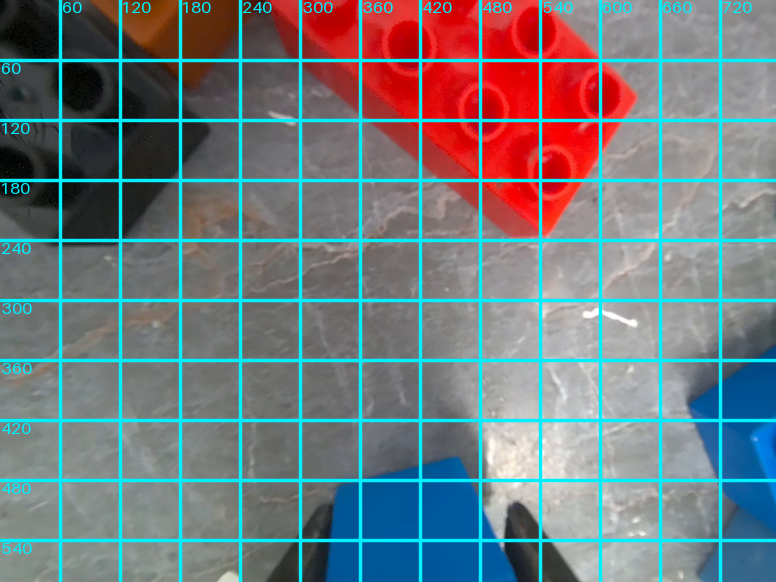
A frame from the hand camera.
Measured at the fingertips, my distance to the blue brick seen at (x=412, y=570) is 0.027 metres.
